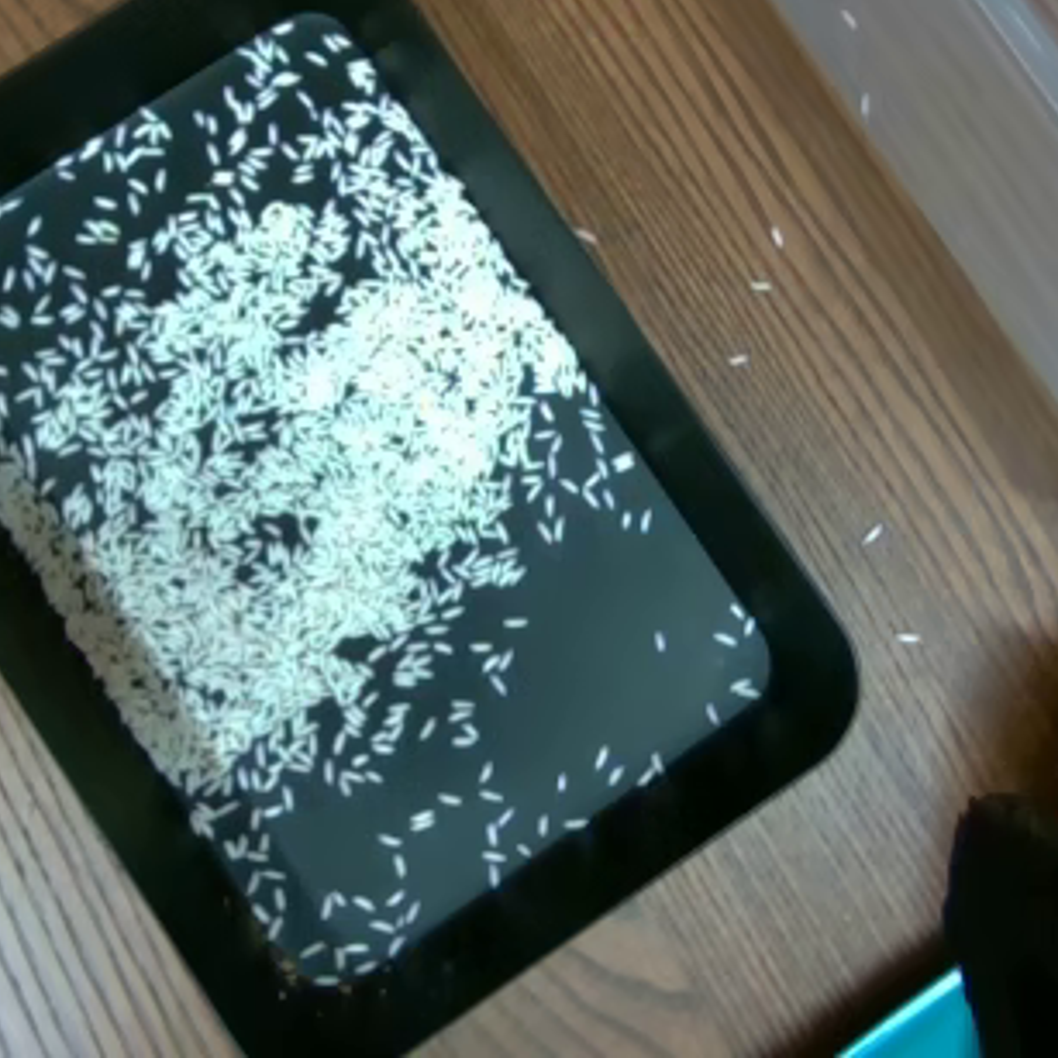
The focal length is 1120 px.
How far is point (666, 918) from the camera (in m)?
0.320
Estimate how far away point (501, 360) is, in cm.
33.1
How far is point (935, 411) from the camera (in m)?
0.336
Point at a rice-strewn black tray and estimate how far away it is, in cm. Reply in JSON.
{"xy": [515, 818], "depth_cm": 31.9}
